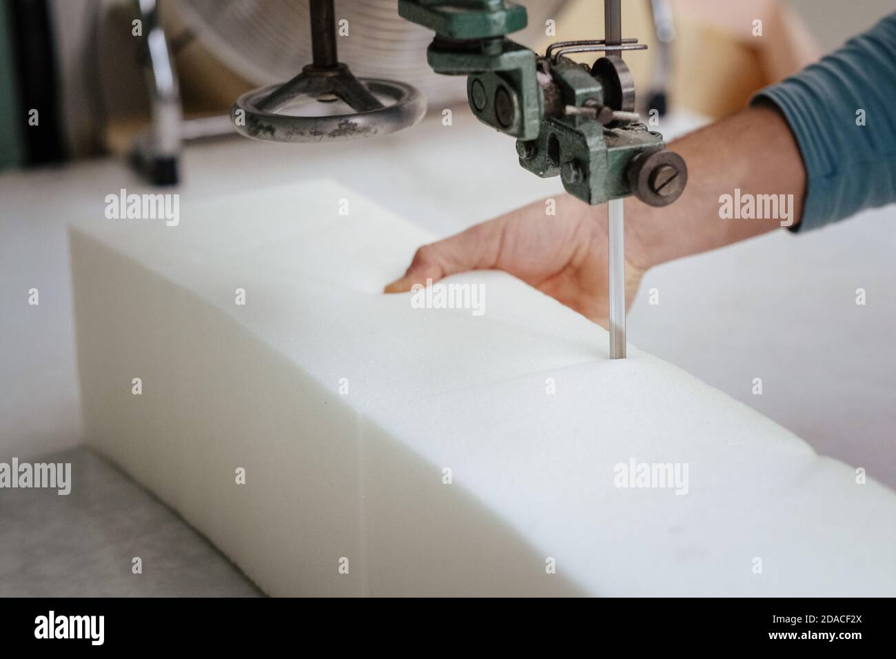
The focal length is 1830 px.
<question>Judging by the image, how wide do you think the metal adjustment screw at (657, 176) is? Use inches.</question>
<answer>Approximately 1 in.</answer>
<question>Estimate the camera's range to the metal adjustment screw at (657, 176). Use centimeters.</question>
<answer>Approximately 99 cm.</answer>
